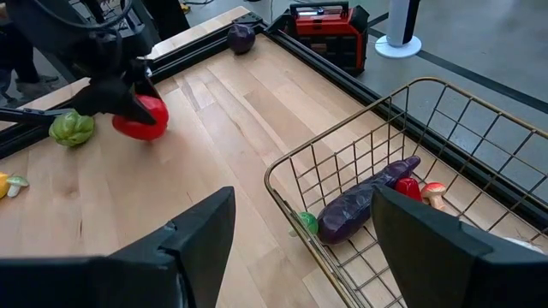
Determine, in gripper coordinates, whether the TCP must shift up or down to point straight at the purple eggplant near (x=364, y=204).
down
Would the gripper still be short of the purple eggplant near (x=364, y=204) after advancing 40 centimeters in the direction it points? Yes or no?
no
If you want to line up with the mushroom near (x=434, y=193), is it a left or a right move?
right
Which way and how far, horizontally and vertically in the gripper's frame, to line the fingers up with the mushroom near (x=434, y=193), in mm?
right by 183; down by 108
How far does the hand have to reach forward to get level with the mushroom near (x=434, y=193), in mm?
203
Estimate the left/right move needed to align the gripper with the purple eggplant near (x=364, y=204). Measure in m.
right by 0.093
